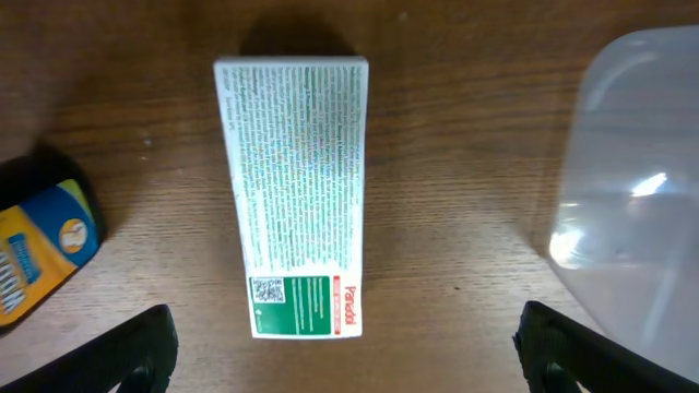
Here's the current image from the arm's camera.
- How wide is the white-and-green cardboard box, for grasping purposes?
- The white-and-green cardboard box has a width of 5.0 cm.
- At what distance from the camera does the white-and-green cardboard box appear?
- By my estimate, the white-and-green cardboard box is 13.6 cm from the camera.
